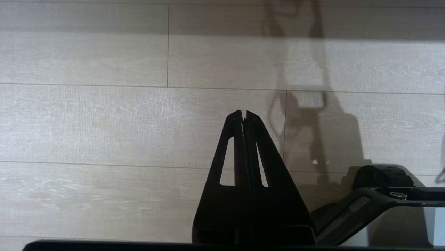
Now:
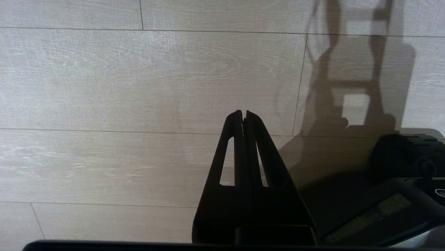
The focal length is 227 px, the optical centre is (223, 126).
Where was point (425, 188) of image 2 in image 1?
[383, 192]
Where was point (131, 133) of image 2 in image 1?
[147, 167]
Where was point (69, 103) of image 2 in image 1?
[101, 141]
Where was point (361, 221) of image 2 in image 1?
[338, 221]
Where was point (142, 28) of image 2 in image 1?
[167, 86]
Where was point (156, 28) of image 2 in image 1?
[177, 86]
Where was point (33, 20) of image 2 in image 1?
[90, 80]
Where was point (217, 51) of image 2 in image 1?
[220, 102]
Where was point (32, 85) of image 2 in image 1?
[76, 126]
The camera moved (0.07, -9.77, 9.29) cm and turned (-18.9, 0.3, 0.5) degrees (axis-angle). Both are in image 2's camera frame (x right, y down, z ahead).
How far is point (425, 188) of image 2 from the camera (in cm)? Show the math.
Same point in image 1: (383, 192)
Lens distortion: small
Corrected for the turn = (383, 192) rotated by (18.9, -0.3, -0.5) degrees = (375, 114)
Disparity in y = 114 - 188 = -74 px
Pixels from centre = 114 - 126 = -12 px
Depth = (focal length · move down - pixels from centre · move ahead) / disparity = (227 · (-9.77) - (-12) · 9.29) / (-74) = (-2217.79 - (-111.48)) / (-74) = -2106.31 / (-74) = 28.5 cm
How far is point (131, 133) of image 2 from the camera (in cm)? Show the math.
Same point in image 1: (147, 167)
Lens distortion: small
Corrected for the turn = (147, 167) rotated by (18.9, -0.3, -0.5) degrees = (146, 92)
Disparity in y = 92 - 133 = -41 px
Pixels from centre = 92 - 126 = -34 px
Depth = (focal length · move down - pixels from centre · move ahead) / disparity = (227 · (-9.77) - (-34) · 9.29) / (-41) = (-2217.79 - (-315.86)) / (-41) = -1901.93 / (-41) = 46.4 cm
